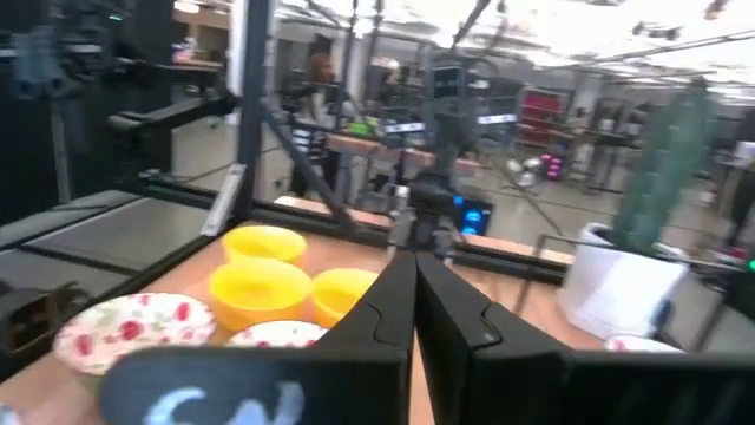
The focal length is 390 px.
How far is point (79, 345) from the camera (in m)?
0.373
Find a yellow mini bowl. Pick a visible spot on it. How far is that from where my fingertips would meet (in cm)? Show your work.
Where the fingertips would meet: at (413, 277), depth ~ 10.9 cm
Yellow mini bowl: at (261, 287), depth ~ 56.1 cm
Ahead = object depth - fingertip depth = 56.1 - 10.9 = 45.2 cm
Right of the fingertips ~ -17.6 cm
Down from the fingertips ~ 9.2 cm
Distance = sqrt(ahead**2 + right**2 + down**2) = sqrt(45.2**2 + (-17.6)**2 + 9.2**2) = 49.4 cm
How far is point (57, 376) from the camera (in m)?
0.389
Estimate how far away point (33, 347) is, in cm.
40.3
